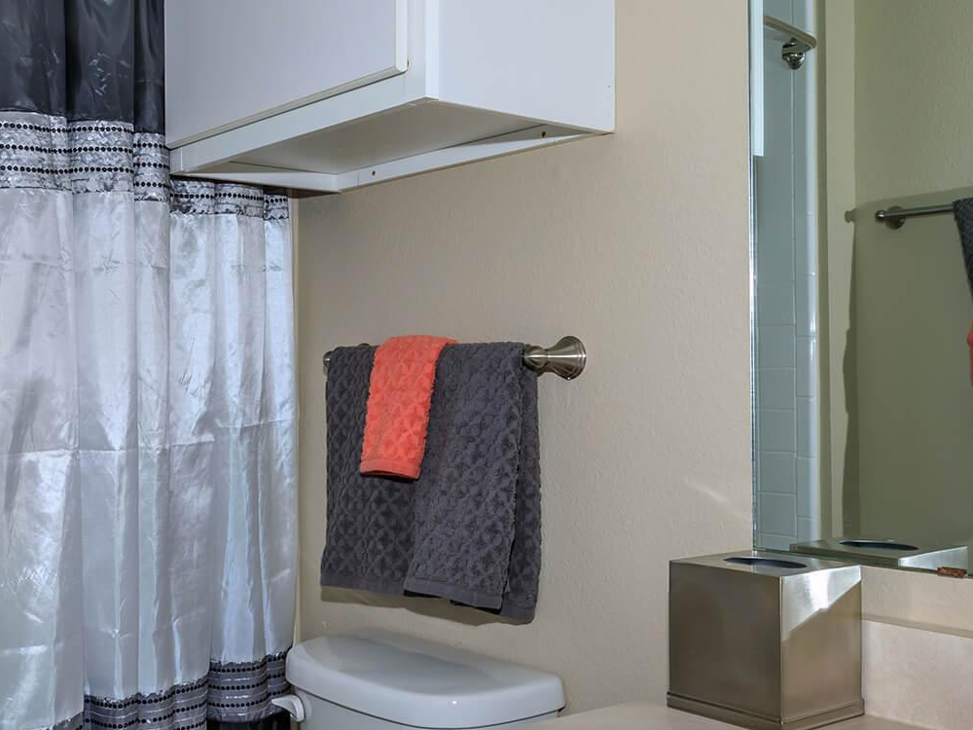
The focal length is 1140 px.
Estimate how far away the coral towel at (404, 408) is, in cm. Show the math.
Opposite edges: (415, 335), (382, 476)
Actual size ≈ 21.3 cm
Size in pixels = √((415 − 382)² + (476 − 335)²) = 145 px
Depth = focal length × actual size ÷ size in pixels = 1140 × 21.3 ÷ 145 = 167.5 cm
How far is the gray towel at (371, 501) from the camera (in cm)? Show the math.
Opposite edges: (372, 346), (368, 593)
Actual size ≈ 38.8 cm
Size in pixels = √((372 − 368)² + (593 − 346)²) = 247 px
Depth = focal length × actual size ÷ size in pixels = 1140 × 38.8 ÷ 247 = 179.1 cm
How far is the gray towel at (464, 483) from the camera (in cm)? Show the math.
Opposite edges: (497, 343), (469, 607)
Actual size ≈ 36.9 cm
Size in pixels = √((497 − 469)² + (607 − 343)²) = 265 px
Depth = focal length × actual size ÷ size in pixels = 1140 × 36.9 ÷ 265 = 158.7 cm
